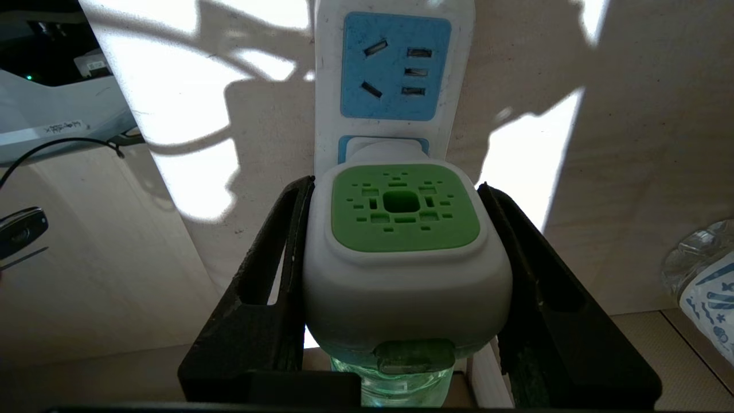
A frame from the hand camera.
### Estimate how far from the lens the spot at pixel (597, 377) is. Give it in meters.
~0.060 meters.

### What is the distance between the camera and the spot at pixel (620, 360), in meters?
~0.063 meters.

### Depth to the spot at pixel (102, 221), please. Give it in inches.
~46.3 inches.

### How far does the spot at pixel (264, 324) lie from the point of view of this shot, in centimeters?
~6.9 centimeters.

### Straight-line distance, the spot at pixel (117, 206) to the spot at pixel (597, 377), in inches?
~53.5 inches.

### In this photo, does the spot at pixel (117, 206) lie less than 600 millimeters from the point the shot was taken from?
No.

